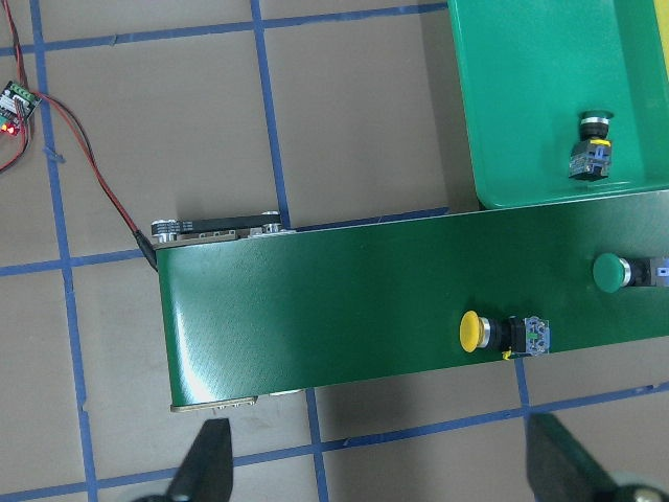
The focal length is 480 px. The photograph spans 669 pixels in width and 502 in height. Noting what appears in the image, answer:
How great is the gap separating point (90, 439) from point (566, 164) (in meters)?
0.614

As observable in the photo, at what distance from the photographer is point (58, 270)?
0.521 metres

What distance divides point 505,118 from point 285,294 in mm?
331

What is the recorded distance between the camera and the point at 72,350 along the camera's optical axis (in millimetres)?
518

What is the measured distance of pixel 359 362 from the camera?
0.461m

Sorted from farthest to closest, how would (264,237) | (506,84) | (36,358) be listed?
(506,84), (36,358), (264,237)

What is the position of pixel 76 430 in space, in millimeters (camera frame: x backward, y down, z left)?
(-515, 189, 277)

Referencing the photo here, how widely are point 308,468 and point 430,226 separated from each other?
29.4 centimetres

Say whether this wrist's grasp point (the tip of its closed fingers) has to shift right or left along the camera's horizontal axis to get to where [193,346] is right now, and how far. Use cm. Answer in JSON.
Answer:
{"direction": "left", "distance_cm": 14.6}

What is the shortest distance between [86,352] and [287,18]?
1.419 ft

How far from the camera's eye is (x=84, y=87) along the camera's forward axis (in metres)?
0.531

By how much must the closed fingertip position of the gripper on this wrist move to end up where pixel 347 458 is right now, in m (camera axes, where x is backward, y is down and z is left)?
(-0.374, 0.169, 0.001)

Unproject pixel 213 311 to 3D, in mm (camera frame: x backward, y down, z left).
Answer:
(-455, 55, 116)

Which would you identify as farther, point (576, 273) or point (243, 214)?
point (243, 214)

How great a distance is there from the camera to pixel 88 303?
521 millimetres

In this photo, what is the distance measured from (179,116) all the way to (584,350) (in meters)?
0.533

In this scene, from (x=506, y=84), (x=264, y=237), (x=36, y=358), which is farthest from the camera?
(x=506, y=84)

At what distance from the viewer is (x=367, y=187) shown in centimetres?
55.1

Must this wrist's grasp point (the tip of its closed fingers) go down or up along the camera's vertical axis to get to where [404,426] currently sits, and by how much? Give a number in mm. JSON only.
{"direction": "down", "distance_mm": 136}

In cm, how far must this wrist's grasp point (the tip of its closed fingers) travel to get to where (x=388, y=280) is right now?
31.1

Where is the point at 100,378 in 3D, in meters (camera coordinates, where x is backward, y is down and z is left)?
(-0.519, 0.134, 0.253)

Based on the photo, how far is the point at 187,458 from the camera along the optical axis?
0.122 m

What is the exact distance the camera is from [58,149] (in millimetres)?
526

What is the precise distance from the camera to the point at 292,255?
463 millimetres

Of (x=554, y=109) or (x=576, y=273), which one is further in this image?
(x=554, y=109)

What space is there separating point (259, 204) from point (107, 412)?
0.277m

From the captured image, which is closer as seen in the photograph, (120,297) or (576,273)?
(576,273)
